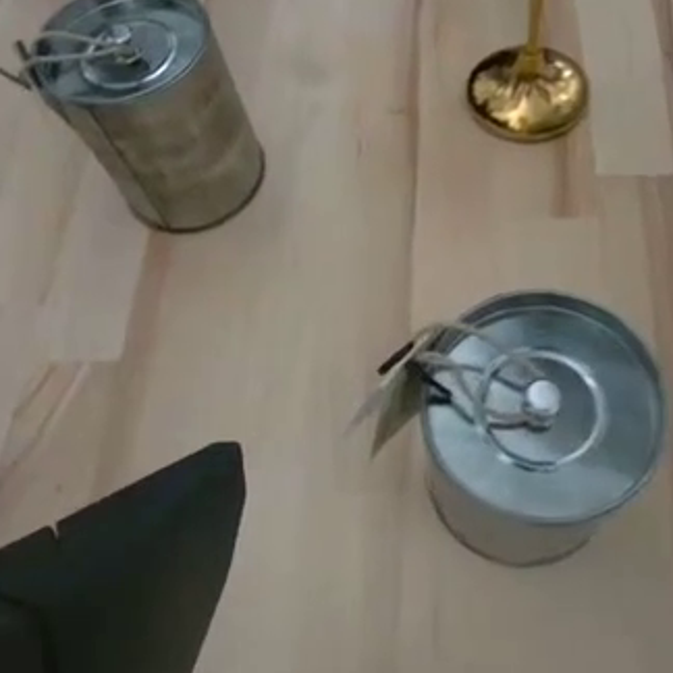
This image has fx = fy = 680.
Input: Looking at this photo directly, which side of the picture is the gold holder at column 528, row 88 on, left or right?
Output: right
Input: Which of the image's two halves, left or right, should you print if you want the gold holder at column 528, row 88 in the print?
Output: right
